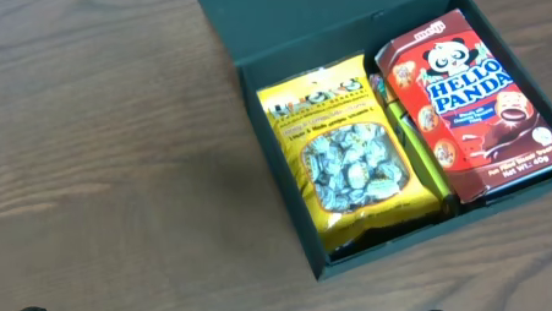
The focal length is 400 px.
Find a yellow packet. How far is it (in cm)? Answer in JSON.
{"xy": [365, 194], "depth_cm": 32.8}
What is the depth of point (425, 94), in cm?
30.4
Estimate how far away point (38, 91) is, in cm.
45.6
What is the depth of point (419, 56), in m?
0.312
